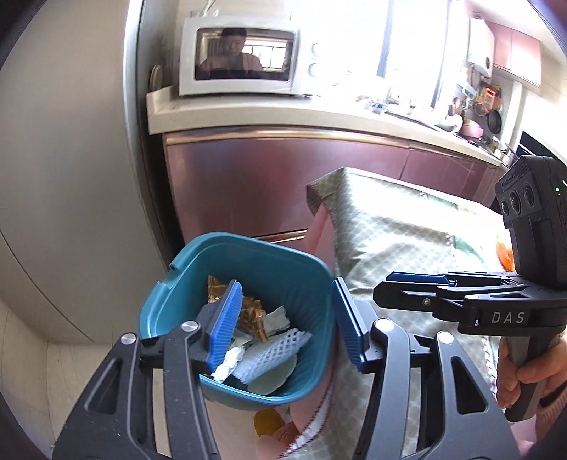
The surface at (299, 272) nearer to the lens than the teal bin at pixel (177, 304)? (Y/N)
N.
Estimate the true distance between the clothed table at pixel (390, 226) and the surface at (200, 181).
Estimated: 40.2 centimeters.
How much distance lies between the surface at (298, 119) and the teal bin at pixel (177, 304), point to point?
About 43.2 centimeters apart.
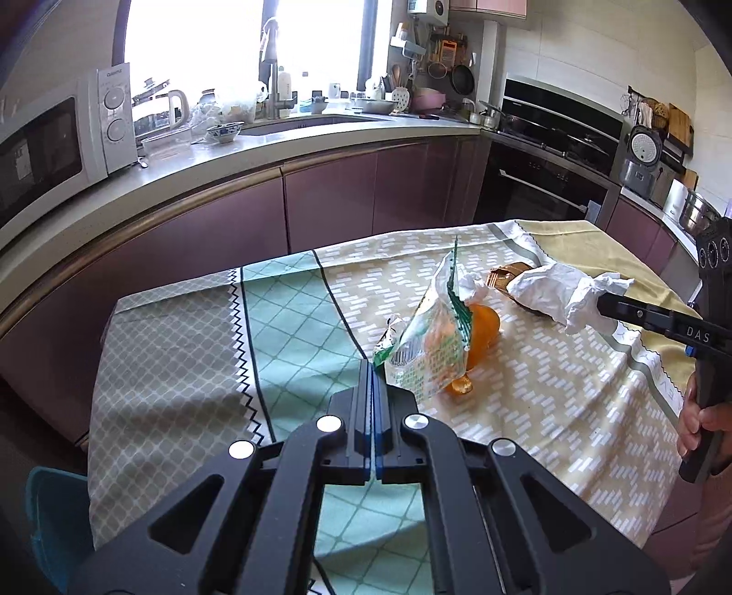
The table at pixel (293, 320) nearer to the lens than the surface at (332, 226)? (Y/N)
Y.
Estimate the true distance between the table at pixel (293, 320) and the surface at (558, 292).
Estimated: 23.1 centimeters.
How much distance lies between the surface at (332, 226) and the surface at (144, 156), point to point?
About 55.3 centimeters apart.
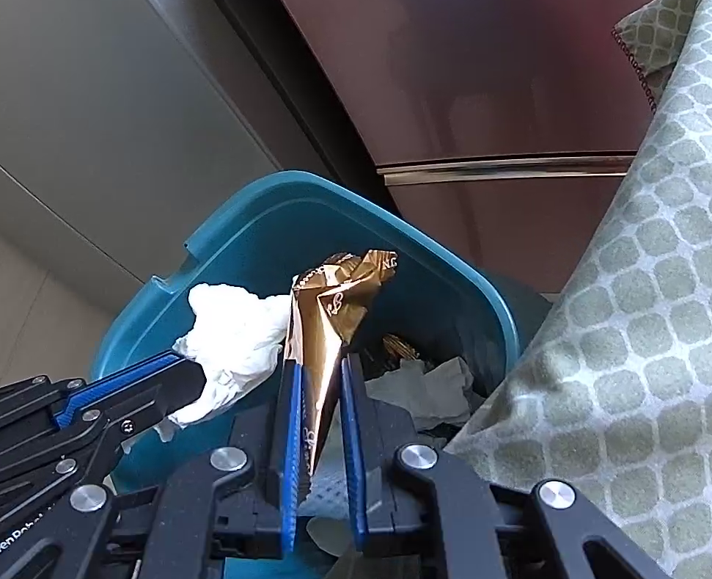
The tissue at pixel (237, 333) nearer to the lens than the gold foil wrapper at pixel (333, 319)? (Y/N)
N.
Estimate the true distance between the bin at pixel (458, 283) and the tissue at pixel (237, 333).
Estimated: 9.3 centimeters.
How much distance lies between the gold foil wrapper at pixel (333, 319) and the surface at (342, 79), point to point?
About 39.6 centimeters apart.
